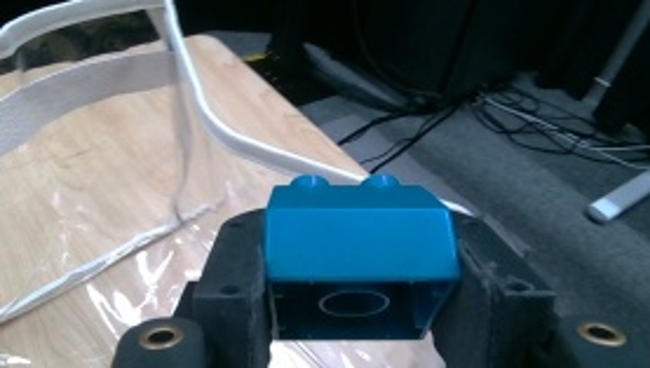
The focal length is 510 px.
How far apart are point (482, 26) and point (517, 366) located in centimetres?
158.8

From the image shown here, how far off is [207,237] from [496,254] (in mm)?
357

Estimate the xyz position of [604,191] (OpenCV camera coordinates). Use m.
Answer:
(0.872, 0.024, 1.624)

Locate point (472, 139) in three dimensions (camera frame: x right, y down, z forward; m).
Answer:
(0.485, -0.145, 1.710)

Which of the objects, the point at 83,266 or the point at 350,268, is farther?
the point at 83,266

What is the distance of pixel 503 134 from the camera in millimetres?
1761

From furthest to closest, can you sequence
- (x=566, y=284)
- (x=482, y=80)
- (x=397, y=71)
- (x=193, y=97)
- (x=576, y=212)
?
(x=482, y=80)
(x=397, y=71)
(x=576, y=212)
(x=566, y=284)
(x=193, y=97)

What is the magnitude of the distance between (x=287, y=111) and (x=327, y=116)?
1105 millimetres

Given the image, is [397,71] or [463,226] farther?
[397,71]

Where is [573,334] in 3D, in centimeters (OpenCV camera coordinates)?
(3.3, 2.0, 6.7)

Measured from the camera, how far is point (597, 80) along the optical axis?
6.579 ft

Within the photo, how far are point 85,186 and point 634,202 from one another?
1607mm

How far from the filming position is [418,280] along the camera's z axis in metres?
0.08

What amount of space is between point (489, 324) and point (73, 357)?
32.8cm

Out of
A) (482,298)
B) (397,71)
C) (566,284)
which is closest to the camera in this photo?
(482,298)

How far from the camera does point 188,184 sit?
394 millimetres

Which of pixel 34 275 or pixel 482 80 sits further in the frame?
pixel 482 80

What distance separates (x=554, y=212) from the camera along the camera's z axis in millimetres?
1510

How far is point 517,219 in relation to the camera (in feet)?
4.79

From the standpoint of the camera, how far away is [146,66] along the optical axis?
29.8 cm

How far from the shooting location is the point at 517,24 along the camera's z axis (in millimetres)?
1685

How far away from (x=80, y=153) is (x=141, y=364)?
455 mm

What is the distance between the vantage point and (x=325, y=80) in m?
1.75
